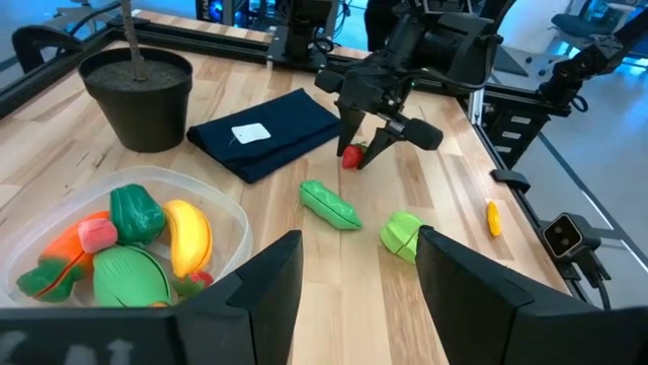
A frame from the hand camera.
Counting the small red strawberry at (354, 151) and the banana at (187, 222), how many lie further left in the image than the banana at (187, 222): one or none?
None

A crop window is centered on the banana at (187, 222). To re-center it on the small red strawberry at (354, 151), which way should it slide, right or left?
Right

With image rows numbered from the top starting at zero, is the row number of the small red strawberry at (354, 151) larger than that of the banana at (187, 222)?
No

